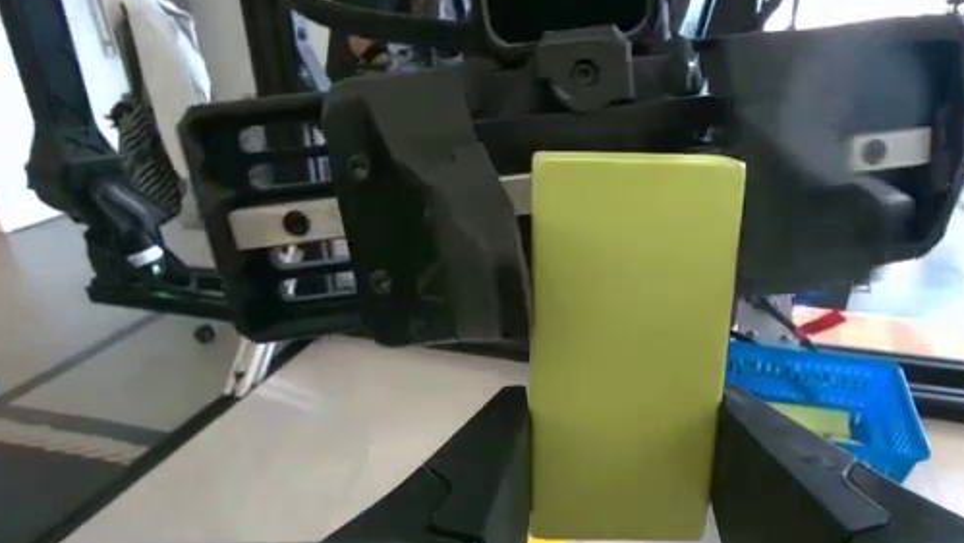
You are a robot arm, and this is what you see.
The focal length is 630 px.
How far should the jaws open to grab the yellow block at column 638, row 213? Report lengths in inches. 1.1 inches
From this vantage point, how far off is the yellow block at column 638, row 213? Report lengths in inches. 3.2 inches
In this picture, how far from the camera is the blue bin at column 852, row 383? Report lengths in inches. 18.0 inches
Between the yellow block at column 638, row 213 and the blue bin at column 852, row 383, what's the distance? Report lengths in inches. 16.9 inches
